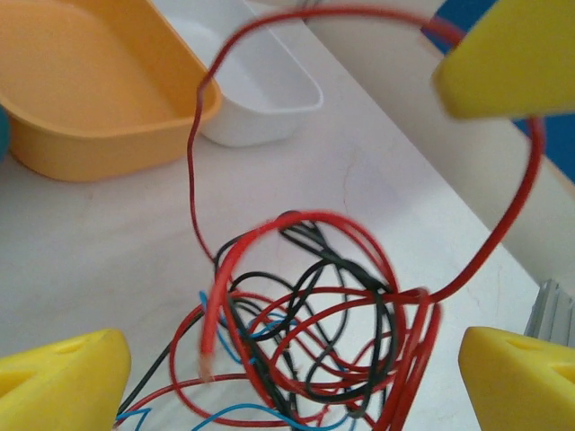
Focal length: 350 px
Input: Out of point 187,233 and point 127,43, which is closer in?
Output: Point 187,233
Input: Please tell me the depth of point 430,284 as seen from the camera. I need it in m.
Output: About 0.419 metres
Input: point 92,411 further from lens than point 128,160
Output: No
